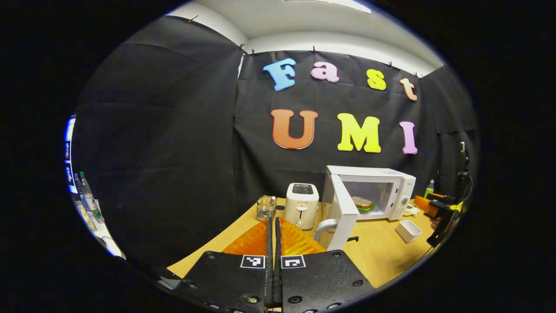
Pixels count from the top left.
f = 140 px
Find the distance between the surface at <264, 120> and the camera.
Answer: 89.0 cm, roughly.
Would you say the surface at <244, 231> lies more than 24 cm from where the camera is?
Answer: yep
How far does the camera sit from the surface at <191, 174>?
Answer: Roughly 63.9 cm from the viewpoint.
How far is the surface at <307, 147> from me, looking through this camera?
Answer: The depth is 86.9 cm.
